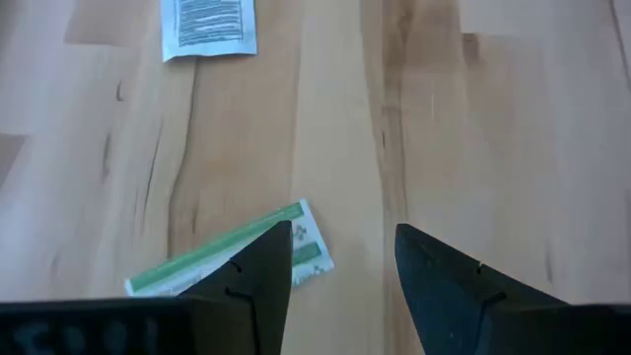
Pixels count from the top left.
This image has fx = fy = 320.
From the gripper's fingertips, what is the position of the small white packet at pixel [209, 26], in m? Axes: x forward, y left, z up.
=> (0.065, 0.070, 0.104)
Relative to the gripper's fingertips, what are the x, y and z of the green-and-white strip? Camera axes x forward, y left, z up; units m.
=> (0.032, 0.079, -0.026)
